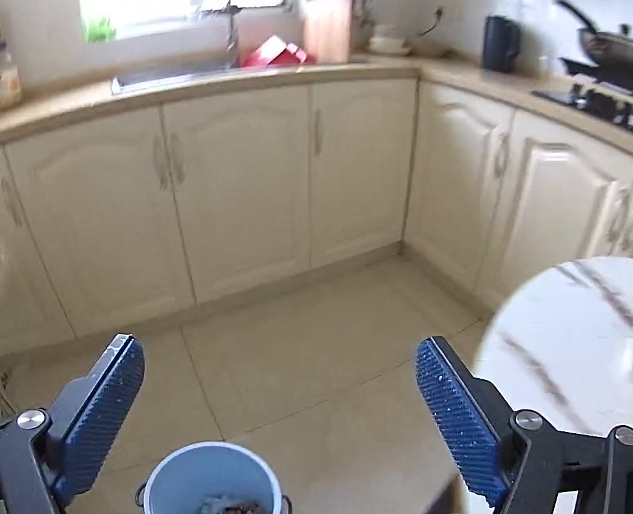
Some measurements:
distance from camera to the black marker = not found
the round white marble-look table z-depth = 11.6 inches
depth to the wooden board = 49.3 inches
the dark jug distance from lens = 51.2 inches
